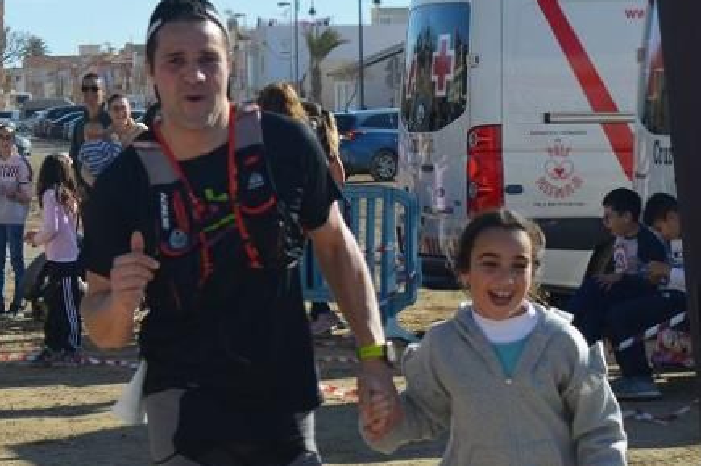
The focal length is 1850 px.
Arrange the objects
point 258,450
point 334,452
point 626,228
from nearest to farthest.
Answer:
point 258,450 → point 334,452 → point 626,228

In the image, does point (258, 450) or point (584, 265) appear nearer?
point (258, 450)

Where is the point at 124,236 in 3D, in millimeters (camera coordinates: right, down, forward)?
(-556, 9, 4553)

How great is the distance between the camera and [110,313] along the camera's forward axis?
4.46 metres

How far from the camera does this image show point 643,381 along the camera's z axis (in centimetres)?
1129

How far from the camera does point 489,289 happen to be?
472 centimetres

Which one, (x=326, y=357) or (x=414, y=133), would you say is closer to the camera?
(x=326, y=357)

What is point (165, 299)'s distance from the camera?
4551 mm

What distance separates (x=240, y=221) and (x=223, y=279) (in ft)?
0.49

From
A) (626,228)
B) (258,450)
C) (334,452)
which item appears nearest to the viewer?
(258,450)

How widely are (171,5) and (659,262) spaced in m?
7.12

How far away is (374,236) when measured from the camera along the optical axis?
1431 cm

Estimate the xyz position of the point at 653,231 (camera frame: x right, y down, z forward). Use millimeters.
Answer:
(1857, -15, 11605)

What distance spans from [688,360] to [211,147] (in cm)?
792

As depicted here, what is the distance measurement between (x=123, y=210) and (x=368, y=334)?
27.7 inches

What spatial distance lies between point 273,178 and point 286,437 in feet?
2.10

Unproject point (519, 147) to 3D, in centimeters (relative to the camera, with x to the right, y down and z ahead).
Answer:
(135, -69, 1499)

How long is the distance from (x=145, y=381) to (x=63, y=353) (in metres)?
8.41

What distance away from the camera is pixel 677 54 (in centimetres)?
750

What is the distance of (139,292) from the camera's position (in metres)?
4.41

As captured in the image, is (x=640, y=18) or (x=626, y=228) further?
(x=640, y=18)

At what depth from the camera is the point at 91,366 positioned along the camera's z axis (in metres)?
12.9

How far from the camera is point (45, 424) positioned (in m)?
10.5
